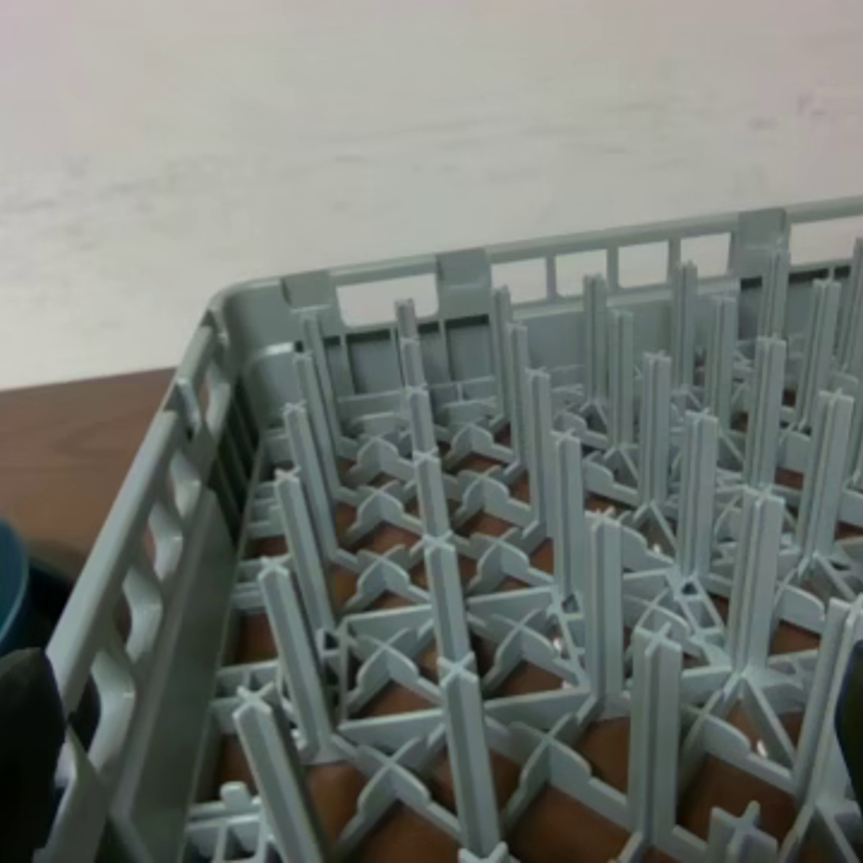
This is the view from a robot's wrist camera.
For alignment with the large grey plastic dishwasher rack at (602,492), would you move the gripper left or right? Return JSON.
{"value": "right"}

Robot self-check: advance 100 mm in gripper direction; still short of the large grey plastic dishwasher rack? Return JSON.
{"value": true}

